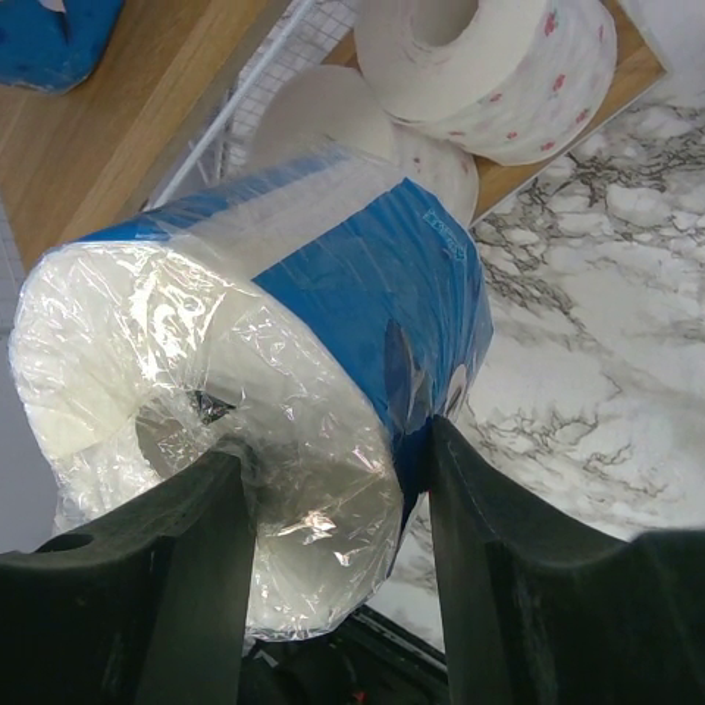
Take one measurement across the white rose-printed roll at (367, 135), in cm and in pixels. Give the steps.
Real size ≈ 13.8 cm
Edge pixels: (267, 108), (473, 165)
Size in the image = √((473 − 267)² + (165 − 108)²) = 214 px
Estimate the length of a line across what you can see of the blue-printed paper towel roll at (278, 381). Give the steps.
Real size ≈ 9.4 cm
Edge pixels: (32, 273), (422, 445)
Size in the image = √((422 − 32)² + (445 − 273)²) = 426 px
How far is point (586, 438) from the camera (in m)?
0.387
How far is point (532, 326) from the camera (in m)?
0.403
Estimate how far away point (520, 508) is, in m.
0.085
